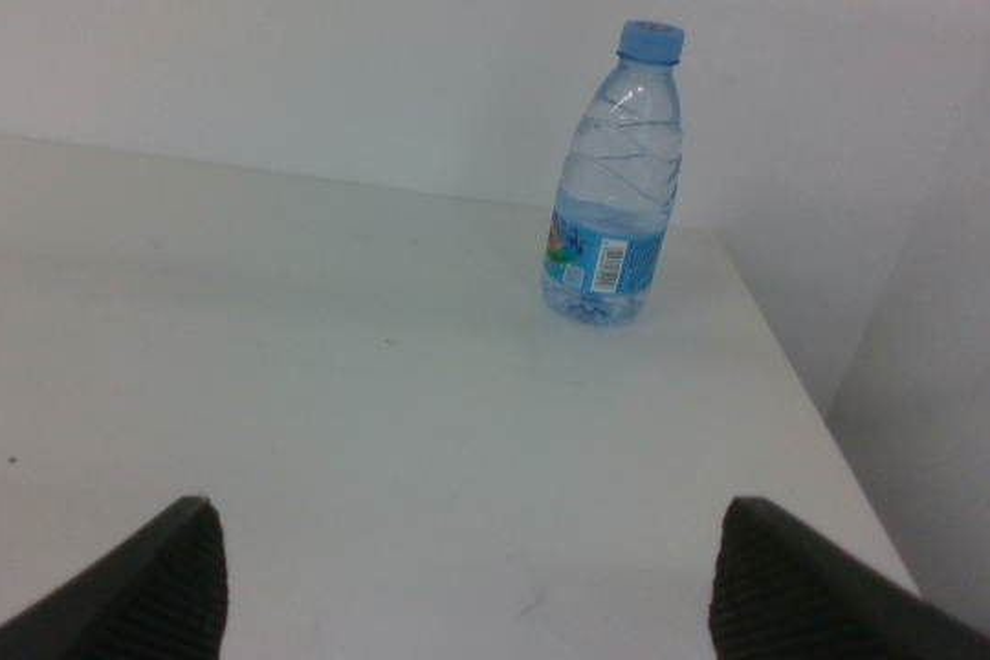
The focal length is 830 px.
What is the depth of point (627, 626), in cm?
30.3
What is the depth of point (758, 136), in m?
0.60
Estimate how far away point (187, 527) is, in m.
0.10
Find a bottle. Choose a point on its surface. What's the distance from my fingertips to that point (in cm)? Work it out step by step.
Where the fingertips would meet: at (478, 549), depth: about 11.9 cm
Bottle: at (616, 184), depth: about 44.8 cm
Forward = object depth - fingertip depth = 44.8 - 11.9 = 32.9 cm
Right of the fingertips: about 9.3 cm
Down from the fingertips: about -10.9 cm
Total distance = sqrt(forward^2 + right^2 + down^2) = sqrt(32.9^2 + 9.3^2 + (-10.9)^2) = 35.9 cm
